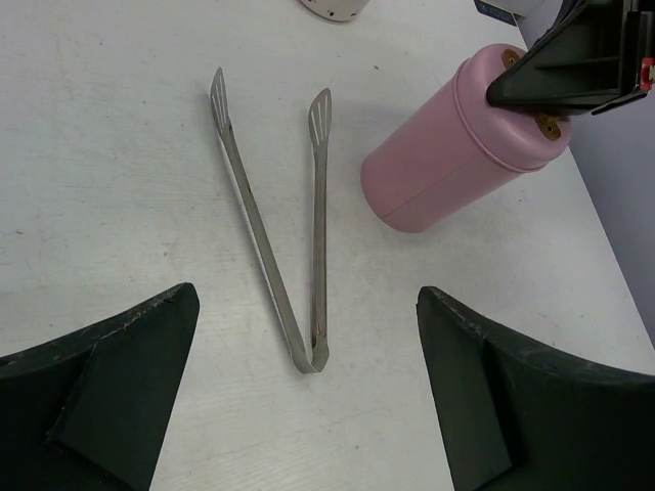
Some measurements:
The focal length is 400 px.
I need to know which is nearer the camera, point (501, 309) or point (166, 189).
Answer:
Point (166, 189)
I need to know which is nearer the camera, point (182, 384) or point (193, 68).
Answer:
Point (182, 384)
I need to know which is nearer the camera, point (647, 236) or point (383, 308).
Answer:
Point (383, 308)
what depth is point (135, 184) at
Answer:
Approximately 31.7 centimeters
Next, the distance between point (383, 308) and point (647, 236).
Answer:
Approximately 51.5 centimeters
